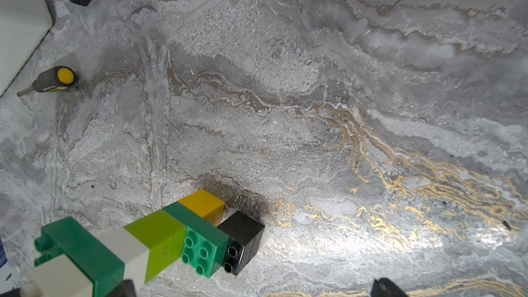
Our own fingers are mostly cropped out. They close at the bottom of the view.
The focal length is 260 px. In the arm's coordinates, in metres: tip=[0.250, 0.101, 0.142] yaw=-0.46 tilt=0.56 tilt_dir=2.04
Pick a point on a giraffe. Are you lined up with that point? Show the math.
Giraffe: pixel (139, 245)
Where the gripper would land: (331, 193)
Error right in the image ≈ -0.118 m
Error up in the image ≈ -0.030 m
Image right, in the arm's axes = (cos(yaw), sin(yaw)) = (cos(-0.46), sin(-0.46)) = (0.896, -0.444)
Image up, in the arm's axes = (-sin(yaw), cos(yaw)) = (0.444, 0.896)
Move = error right * image right + error up * image up = -0.118 * (0.896, -0.444) + (-0.030) * (0.444, 0.896) = (-0.119, 0.026) m
New position = tip + move = (0.250, 0.101) + (-0.119, 0.026) = (0.131, 0.127) m
Length of the move = sqrt((-0.119)^2 + 0.026^2) = 0.122 m
Lined up (within 0.02 m)? 0.122 >= 0.02, so no
